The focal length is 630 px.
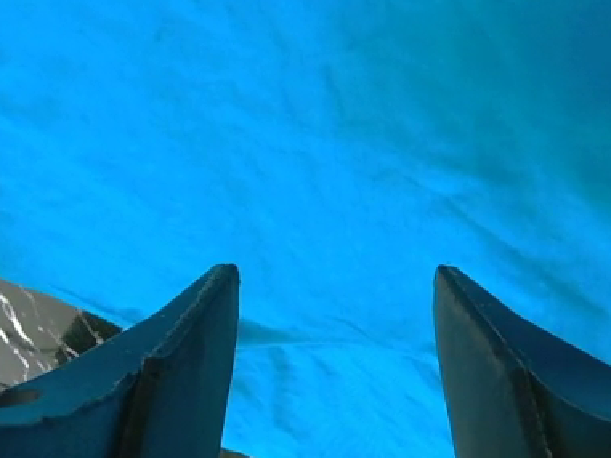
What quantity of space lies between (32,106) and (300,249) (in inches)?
5.47

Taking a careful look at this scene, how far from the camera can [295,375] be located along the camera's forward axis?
27.8cm

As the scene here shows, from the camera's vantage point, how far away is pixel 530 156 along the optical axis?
0.162 metres

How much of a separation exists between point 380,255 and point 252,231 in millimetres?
55

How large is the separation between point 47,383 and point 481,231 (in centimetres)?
13.2

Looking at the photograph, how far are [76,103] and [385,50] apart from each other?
146mm

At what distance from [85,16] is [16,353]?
319mm

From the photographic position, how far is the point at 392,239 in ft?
0.672

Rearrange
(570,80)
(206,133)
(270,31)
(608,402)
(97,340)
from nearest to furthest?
(608,402)
(570,80)
(270,31)
(206,133)
(97,340)

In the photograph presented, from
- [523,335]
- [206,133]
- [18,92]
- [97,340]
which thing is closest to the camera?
[523,335]

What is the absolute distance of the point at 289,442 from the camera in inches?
12.24

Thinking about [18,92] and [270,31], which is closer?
[270,31]

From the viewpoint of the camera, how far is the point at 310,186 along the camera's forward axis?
0.212 m

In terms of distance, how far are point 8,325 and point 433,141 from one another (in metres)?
0.373

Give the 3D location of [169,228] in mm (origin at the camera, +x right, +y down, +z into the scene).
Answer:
(-58, -1, 270)

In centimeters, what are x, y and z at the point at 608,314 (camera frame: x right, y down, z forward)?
(8.6, 2.4, 17.4)

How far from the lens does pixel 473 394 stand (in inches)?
4.23

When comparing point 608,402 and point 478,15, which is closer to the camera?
point 608,402

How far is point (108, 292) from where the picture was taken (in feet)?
1.090

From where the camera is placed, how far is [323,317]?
0.805ft

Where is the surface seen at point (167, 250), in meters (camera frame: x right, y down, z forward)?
(-0.060, 0.009, 0.281)

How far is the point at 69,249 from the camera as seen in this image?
33.0 cm

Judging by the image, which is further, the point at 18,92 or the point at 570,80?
the point at 18,92
